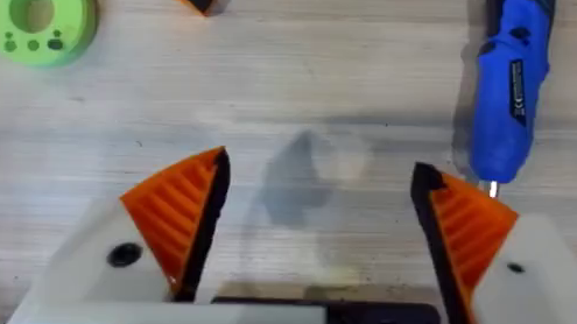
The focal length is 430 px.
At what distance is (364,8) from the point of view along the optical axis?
356 millimetres

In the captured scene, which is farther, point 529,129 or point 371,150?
point 371,150

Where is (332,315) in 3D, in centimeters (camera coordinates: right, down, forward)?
(3.8, 12.9, 36.4)

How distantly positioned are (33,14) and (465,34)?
372 millimetres

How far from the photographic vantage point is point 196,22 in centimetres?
36.8

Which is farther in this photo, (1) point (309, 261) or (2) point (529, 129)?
(1) point (309, 261)

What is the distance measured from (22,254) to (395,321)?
33.0 cm

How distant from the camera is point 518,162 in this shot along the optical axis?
318 mm

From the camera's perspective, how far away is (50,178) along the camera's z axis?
387 millimetres

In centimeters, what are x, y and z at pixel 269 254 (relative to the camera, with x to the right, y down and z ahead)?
(-1.6, 8.1, 37.8)

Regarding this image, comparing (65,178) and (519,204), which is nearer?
(519,204)

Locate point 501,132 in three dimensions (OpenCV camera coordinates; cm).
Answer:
(16.2, -2.3, 31.4)

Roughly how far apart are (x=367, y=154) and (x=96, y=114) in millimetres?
238

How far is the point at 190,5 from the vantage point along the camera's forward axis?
33.7cm

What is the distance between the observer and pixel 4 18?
0.360m

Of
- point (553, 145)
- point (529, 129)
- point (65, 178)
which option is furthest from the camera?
point (65, 178)

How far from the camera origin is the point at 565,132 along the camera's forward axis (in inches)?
13.79

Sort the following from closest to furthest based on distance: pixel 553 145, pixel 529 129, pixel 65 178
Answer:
pixel 529 129
pixel 553 145
pixel 65 178

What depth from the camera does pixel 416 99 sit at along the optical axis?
0.358 m

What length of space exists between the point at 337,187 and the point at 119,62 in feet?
0.712

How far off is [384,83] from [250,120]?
0.393 feet

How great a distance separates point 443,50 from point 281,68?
0.458 ft

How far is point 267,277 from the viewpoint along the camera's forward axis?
37.9cm
